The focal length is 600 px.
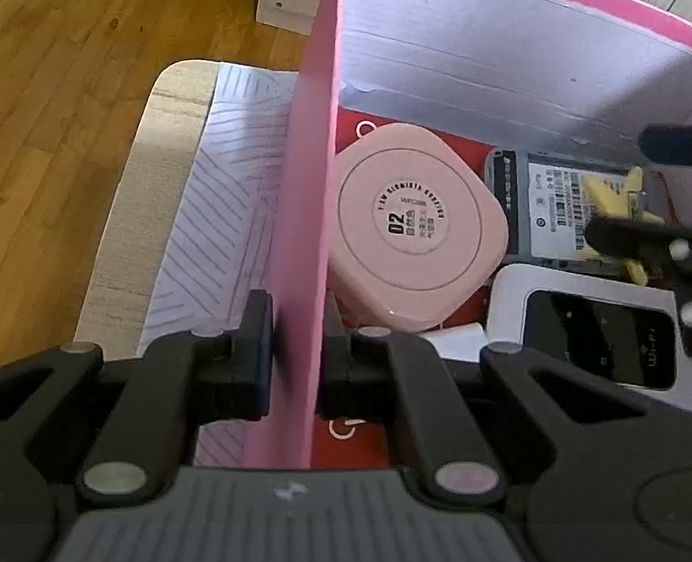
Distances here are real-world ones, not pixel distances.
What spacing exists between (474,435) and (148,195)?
0.673 feet

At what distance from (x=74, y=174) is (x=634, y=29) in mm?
1031

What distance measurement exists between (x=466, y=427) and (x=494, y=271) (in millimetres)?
175

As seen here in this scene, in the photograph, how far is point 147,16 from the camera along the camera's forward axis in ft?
4.05

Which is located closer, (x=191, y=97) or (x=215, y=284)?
(x=215, y=284)

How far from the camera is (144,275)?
0.745 ft

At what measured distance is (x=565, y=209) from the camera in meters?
0.26

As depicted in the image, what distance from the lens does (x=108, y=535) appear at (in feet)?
0.18

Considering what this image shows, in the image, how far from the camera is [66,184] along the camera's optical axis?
101.5cm

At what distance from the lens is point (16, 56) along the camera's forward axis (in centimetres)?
110.3

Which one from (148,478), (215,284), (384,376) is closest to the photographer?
(148,478)

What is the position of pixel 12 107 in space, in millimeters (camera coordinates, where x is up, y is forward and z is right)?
(332, 1048, -681)

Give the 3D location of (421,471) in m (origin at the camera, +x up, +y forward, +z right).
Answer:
(-0.023, 0.068, 0.009)

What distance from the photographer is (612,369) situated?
22.3 centimetres

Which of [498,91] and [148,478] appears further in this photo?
[498,91]

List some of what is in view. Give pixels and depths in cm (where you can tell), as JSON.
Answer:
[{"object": "striped cloth", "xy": [214, 200], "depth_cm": 24.4}, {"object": "pink box", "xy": [307, 182]}, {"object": "pink rounded-square case", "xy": [413, 225], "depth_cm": 21.7}, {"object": "white Wi-Fi router", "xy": [594, 335], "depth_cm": 23.0}]

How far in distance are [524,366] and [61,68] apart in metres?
1.29

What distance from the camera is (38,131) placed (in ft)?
3.42
